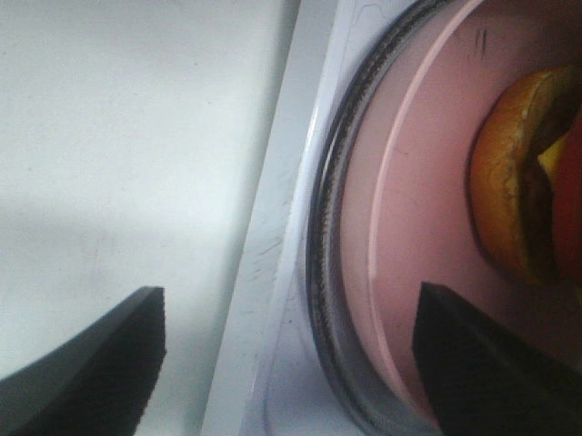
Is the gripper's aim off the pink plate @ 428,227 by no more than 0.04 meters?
No.
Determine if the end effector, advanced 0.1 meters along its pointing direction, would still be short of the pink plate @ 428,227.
No.
